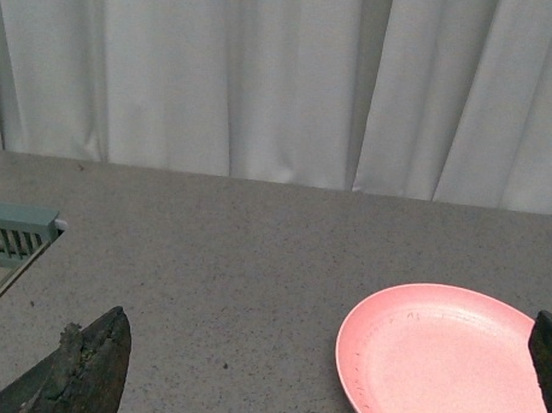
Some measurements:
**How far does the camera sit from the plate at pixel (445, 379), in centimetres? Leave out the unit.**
43.8

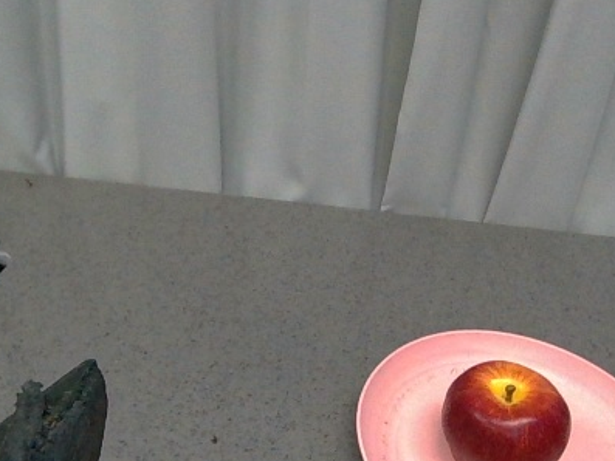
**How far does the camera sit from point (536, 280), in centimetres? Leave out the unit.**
65.6

